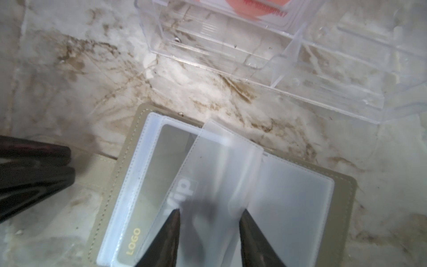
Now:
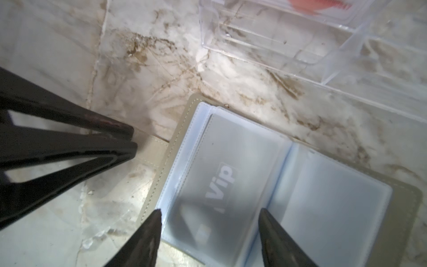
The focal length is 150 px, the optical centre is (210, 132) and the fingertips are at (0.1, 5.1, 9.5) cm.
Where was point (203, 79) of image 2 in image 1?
[153, 87]
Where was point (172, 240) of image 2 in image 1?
out of view
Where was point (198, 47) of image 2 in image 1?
[146, 52]
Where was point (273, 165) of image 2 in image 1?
[232, 171]
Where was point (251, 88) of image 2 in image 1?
[205, 94]
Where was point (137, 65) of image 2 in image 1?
[72, 73]
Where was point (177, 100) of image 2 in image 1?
[125, 112]
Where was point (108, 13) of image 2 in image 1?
[28, 11]
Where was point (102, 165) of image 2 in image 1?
[24, 201]
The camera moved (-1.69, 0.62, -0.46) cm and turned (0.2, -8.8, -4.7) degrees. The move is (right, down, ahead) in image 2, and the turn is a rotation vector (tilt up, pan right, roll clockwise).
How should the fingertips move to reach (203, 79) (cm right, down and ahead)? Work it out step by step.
Match in image 1: (153, 87)
Lens distortion: small
With the camera's turn undone = (153, 87) rotated by (-0.2, 8.8, 4.7) degrees = (182, 86)
Disparity in x = 182 - 203 = -21 px
Pixels from centre = 182 - 210 = -28 px
Depth = (focal length * move right - pixels from centre * move ahead) / disparity = (150 * (-1.69) - (-28) * (-0.46)) / (-21) = (-253.5 - 12.88) / (-21) = -266.38 / (-21) = 12.7 cm
Right of the camera ~ -0.6 cm
Down from the camera ~ -4.2 cm
Offset = (right, down, depth) - fingertips = (-0.6, -4.2, 12.7) - (0.1, 5.1, 9.5) = (-0.7, -9.3, 3.2) cm
Is that point where the fingertips would close? no
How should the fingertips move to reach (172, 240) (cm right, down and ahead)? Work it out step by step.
Match in image 1: out of view, so can't triangulate
Depth by eye ~ 11.1 cm
Right of the camera ~ -2.8 cm
Down from the camera ~ 7.5 cm
Offset = (right, down, depth) - fingertips = (-2.8, 7.5, 11.1) - (0.1, 5.1, 9.5) = (-2.9, 2.4, 1.6) cm
Is that point where the fingertips would close? no
